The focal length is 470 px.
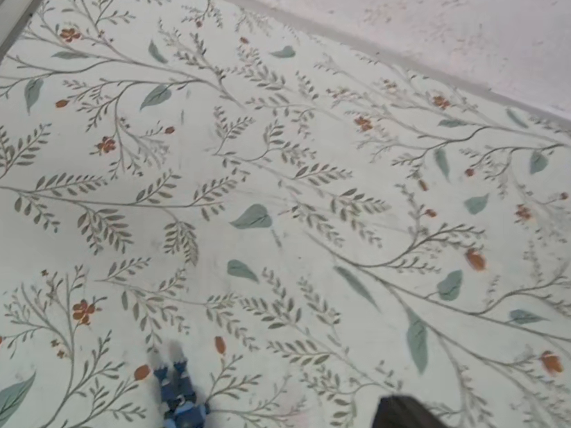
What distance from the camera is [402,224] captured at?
1.299 feet

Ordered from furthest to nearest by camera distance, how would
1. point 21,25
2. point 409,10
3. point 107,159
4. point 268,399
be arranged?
point 409,10 → point 21,25 → point 107,159 → point 268,399

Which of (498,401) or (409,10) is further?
(409,10)

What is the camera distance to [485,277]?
40.3 centimetres

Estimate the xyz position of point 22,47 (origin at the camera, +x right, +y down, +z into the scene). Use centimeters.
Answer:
(-21.4, -12.7, 33.3)

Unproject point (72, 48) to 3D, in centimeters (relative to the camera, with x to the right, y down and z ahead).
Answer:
(-17.9, -12.9, 35.1)

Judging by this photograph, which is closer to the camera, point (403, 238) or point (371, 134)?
point (403, 238)

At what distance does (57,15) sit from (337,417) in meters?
0.359

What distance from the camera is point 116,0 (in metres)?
0.392

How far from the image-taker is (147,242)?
0.306 meters

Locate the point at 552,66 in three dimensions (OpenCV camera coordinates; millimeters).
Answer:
(258, -142, 527)

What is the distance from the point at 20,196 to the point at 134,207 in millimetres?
77

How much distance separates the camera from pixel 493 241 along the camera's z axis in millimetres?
423

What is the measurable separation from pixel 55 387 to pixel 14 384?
22 millimetres

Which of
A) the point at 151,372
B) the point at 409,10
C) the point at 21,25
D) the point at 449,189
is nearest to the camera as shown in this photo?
the point at 151,372

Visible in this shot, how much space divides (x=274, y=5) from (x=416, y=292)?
30.1 centimetres

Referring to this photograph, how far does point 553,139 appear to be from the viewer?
51.4cm

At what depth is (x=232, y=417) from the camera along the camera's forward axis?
0.283 m

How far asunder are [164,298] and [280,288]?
0.080 meters

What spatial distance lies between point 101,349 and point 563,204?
1.338ft

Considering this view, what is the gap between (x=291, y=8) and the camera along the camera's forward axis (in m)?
0.491

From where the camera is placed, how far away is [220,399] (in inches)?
11.17

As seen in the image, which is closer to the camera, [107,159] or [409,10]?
[107,159]
